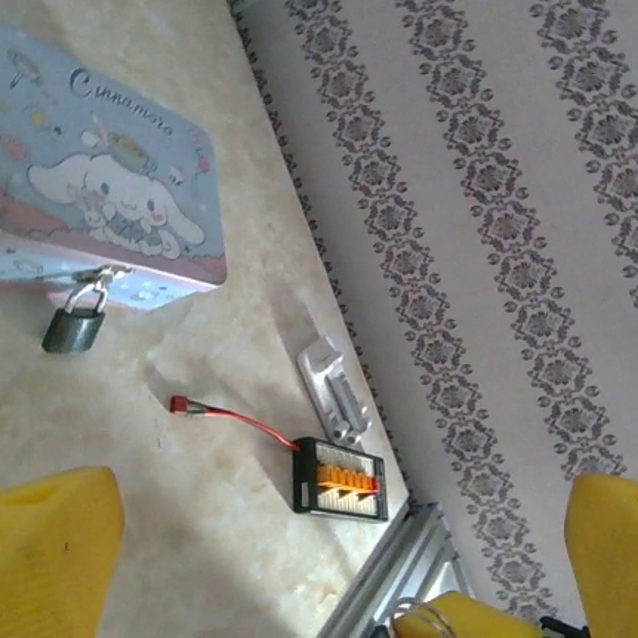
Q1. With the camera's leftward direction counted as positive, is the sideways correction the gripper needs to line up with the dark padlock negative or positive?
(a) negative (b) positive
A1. (b) positive

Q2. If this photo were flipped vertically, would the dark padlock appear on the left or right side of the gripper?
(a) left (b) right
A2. (a) left

